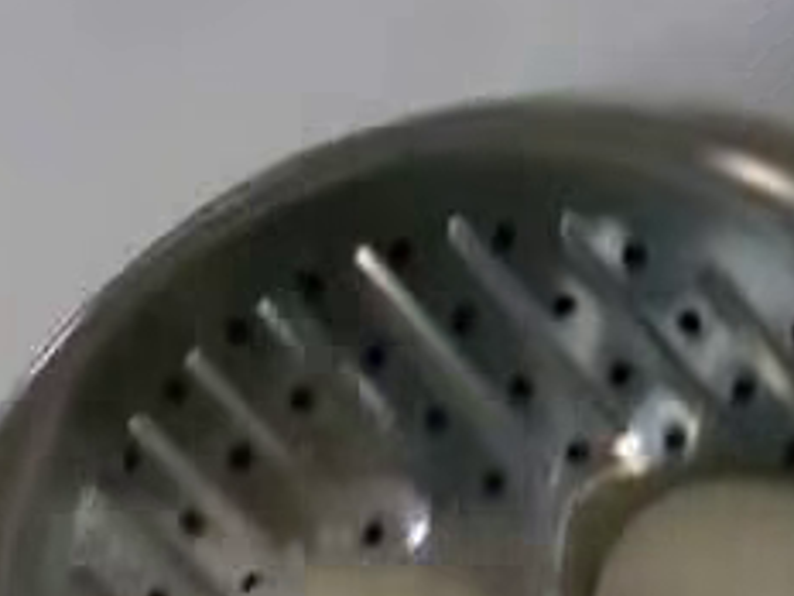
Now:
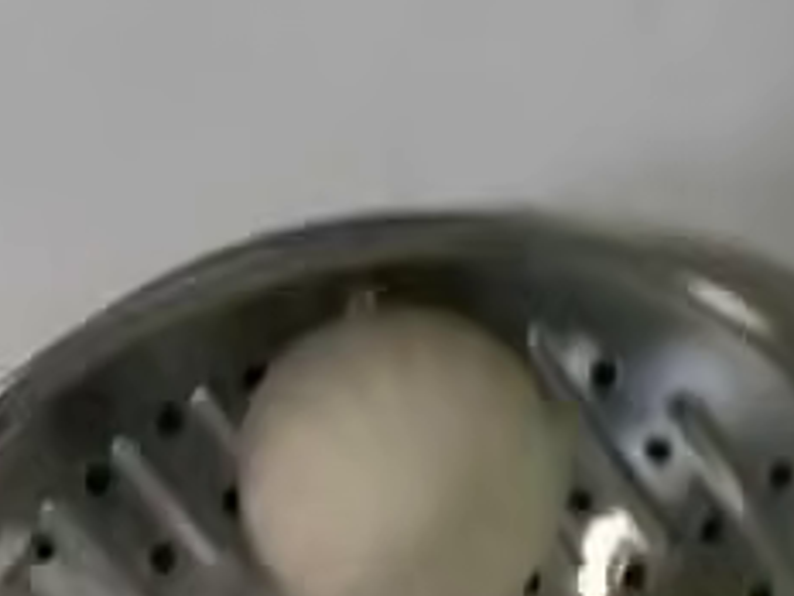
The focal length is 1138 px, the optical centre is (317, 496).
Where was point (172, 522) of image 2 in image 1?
[245, 423]
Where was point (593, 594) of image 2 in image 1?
[637, 459]
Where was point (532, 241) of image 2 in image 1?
[561, 130]
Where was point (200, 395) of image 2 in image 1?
[263, 304]
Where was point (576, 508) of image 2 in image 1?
[616, 380]
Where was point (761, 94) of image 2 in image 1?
out of view
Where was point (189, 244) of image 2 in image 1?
[227, 172]
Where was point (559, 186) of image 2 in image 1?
[577, 84]
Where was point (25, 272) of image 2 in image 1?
[75, 211]
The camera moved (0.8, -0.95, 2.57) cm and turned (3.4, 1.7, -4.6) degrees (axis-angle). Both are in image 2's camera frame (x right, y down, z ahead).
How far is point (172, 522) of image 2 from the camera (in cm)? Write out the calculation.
Same point in image 1: (245, 423)
Lens distortion: small
Corrected for the turn = (245, 423) rotated by (-3.4, -1.7, 4.6) degrees = (215, 484)
Disparity in x = 215 - 172 = 43 px
Pixels from centre = 215 - 317 = -102 px
Depth = (focal length * move right - pixels from centre * move ahead) / disparity = (1138 * 0.8 - (-102) * 2.57) / 43 = (910.4 - (-262.14)) / 43 = 1172.54 / 43 = 27.3 cm
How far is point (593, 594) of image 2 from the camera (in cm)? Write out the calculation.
Same point in image 1: (637, 459)
Lens distortion: small
Corrected for the turn = (637, 459) rotated by (-3.4, -1.7, 4.6) degrees = (600, 551)
Disparity in y = 551 - 594 = -43 px
Pixels from centre = 551 - 496 = 55 px
Depth = (focal length * move down - pixels from centre * move ahead) / disparity = (1138 * (-0.95) - 55 * 2.57) / (-43) = (-1081.1 - 141.35) / (-43) = -1222.45 / (-43) = 28.4 cm
